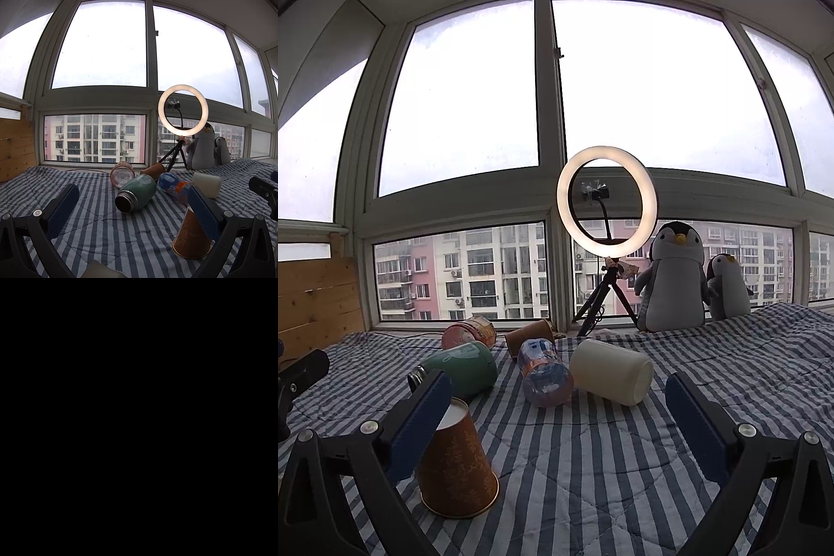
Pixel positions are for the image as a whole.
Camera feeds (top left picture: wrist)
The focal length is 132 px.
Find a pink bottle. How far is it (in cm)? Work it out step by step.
Position in the image: (122, 174)
Edges: (110, 181), (131, 166)
Apparent size = √((131 − 110)² + (181 − 166)²) = 26 px
True size ≈ 8.9 cm
Distance = focal length × true size / apparent size = 132 × 8.9 / 26 = 45.2 cm
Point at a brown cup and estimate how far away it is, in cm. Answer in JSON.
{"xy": [153, 170], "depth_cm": 49.4}
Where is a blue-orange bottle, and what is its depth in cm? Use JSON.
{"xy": [173, 187], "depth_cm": 35.2}
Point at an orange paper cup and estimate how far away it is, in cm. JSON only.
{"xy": [191, 237], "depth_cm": 14.3}
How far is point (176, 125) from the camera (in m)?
0.660
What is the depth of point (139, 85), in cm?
69.7
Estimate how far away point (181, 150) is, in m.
0.677
